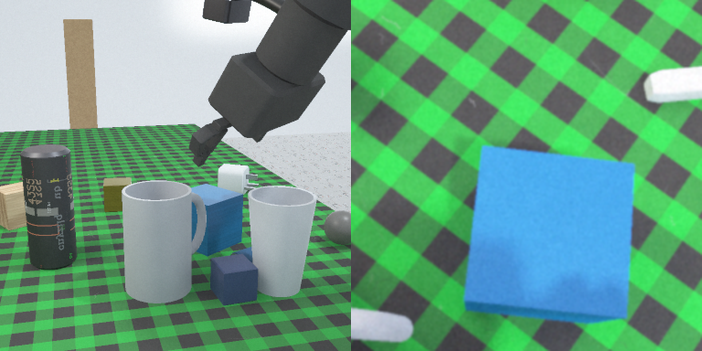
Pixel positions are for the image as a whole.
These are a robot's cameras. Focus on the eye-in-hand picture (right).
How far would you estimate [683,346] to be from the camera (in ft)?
0.85

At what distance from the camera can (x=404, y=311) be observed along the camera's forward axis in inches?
9.83

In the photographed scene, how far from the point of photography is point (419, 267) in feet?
0.84

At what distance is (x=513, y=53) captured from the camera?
30.1cm

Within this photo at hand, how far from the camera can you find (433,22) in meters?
0.30

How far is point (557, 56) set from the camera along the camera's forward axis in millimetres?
303

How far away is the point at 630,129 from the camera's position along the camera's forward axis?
0.964 feet

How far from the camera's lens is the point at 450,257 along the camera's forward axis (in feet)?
0.85

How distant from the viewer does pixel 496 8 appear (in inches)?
12.16
